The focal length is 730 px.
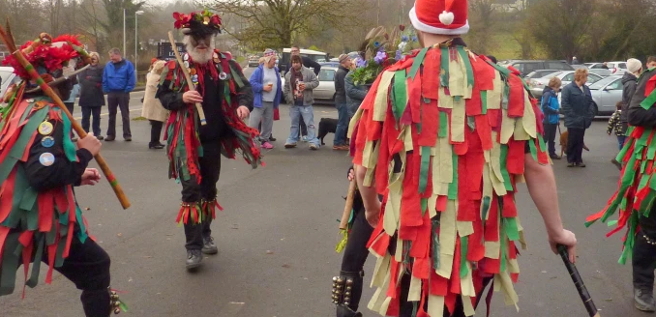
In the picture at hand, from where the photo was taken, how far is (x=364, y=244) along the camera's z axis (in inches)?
153

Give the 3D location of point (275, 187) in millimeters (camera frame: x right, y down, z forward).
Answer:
(-678, 368, 9508)

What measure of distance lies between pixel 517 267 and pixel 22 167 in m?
2.23

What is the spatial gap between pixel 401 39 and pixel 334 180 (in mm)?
5872

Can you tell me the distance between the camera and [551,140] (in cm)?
1266

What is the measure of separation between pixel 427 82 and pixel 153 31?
185 feet

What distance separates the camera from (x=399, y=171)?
2883mm

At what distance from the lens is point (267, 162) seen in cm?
1174

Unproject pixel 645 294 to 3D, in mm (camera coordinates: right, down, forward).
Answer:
(2123, 909, 4802)

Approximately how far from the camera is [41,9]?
40.2 m

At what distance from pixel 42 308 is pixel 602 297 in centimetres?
378

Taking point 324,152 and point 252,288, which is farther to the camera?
point 324,152

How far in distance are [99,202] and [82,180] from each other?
4917mm

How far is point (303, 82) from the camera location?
44.2ft

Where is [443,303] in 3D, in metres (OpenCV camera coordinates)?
(0.44, 0.56, 2.78)

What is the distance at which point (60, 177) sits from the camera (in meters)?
3.36

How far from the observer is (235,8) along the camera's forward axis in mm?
35405

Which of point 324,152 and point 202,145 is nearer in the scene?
point 202,145

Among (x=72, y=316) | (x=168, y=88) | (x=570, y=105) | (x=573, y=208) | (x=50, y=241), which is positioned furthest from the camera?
(x=570, y=105)

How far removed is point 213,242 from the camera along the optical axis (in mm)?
6211

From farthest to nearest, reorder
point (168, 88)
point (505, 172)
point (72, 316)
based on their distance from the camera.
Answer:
point (168, 88), point (72, 316), point (505, 172)

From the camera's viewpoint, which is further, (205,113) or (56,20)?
(56,20)

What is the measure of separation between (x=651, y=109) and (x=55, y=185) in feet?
11.7
